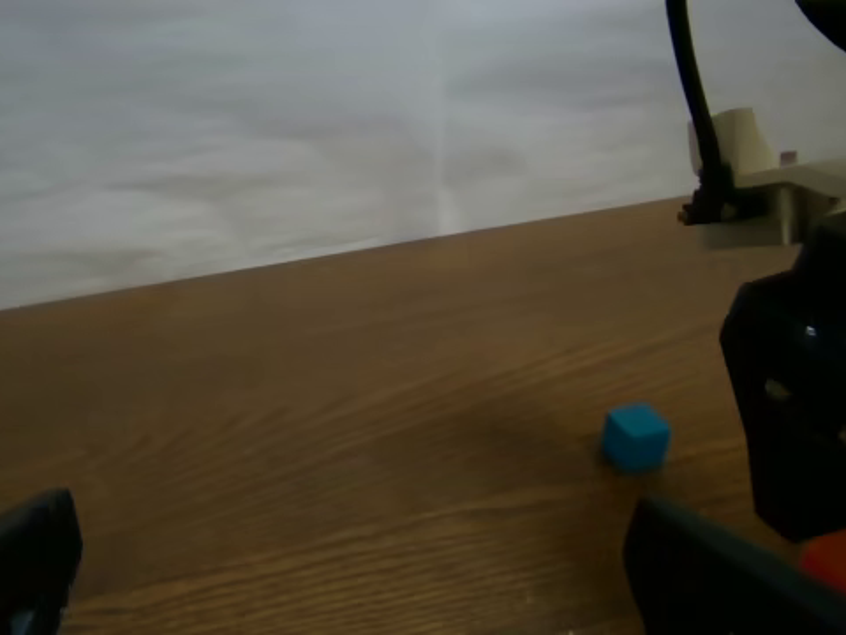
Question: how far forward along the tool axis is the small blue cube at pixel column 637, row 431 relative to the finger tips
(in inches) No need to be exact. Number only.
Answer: 8

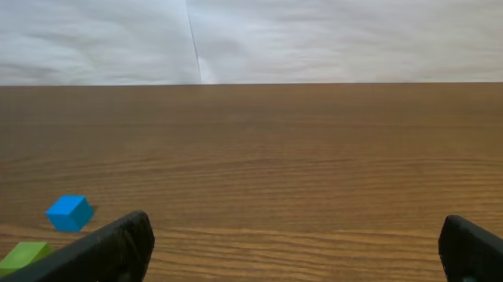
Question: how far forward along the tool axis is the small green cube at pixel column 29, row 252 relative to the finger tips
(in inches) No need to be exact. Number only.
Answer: 4

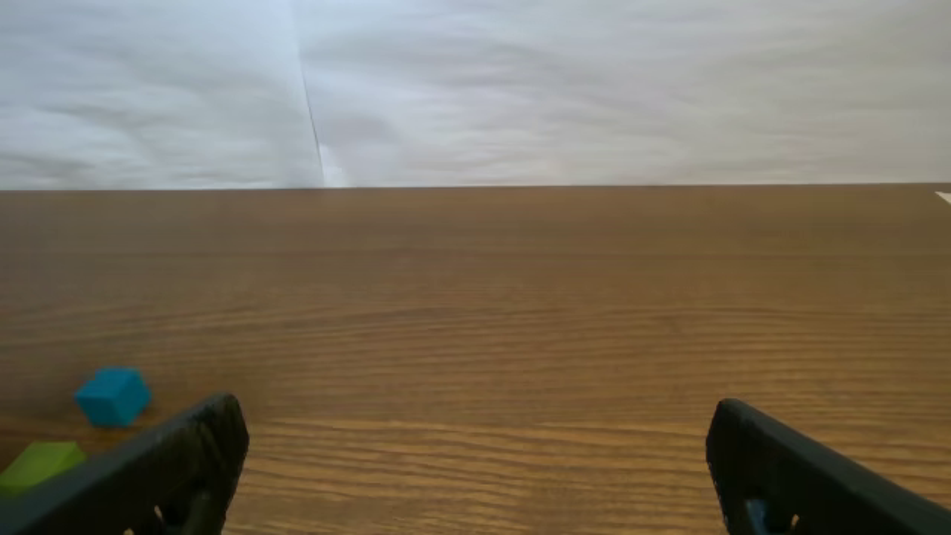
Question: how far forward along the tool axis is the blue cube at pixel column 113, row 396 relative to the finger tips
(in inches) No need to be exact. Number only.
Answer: 6

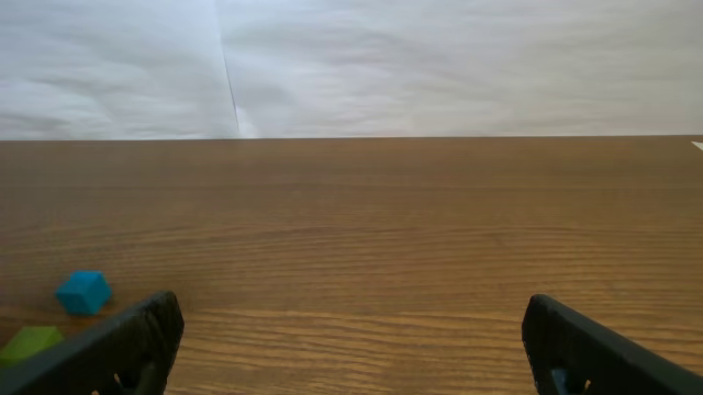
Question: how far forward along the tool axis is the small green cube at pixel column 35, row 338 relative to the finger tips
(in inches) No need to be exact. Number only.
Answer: 4

